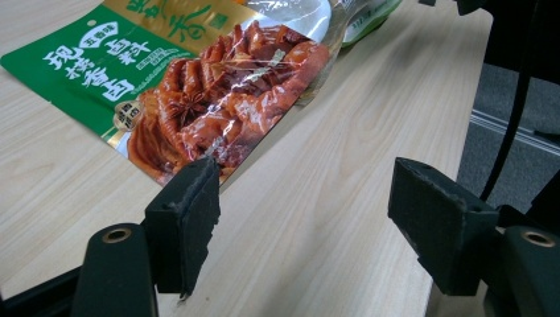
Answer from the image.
(1) what is distance of the spot at pixel (425, 190) to the camera
No need to be exact.
Solution: Roughly 8 cm
(2) what is distance of the spot at pixel (311, 79) to the camera
No need to be exact.
Solution: Roughly 22 cm
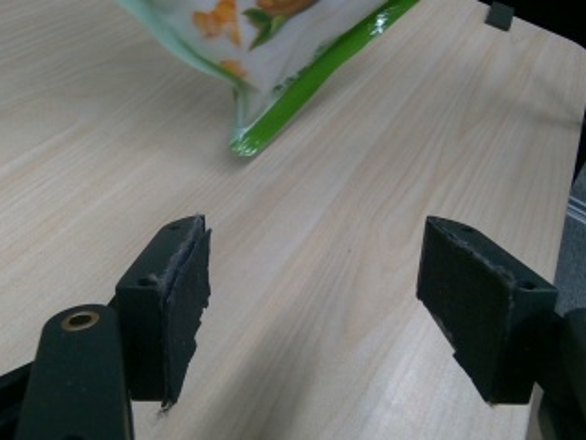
(3) what is distance of the spot at pixel (101, 98) to the camera
No need to be exact.
Solution: Roughly 20 cm
(4) what is distance of the spot at pixel (447, 76) to the camera
No need to be exact.
Solution: Roughly 28 cm
